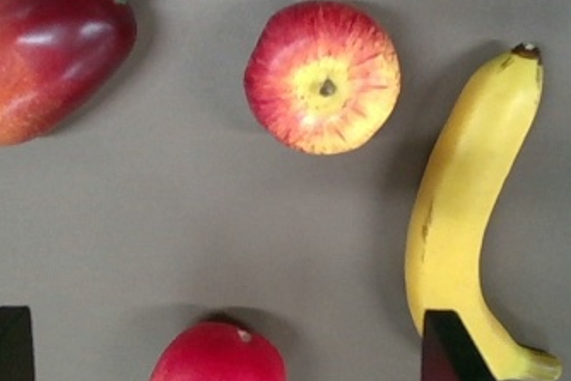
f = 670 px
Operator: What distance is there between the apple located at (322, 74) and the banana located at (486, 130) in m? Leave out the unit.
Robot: 0.089
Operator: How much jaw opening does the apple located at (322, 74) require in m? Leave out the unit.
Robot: 0.068
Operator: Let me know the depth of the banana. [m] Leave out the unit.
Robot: 0.321
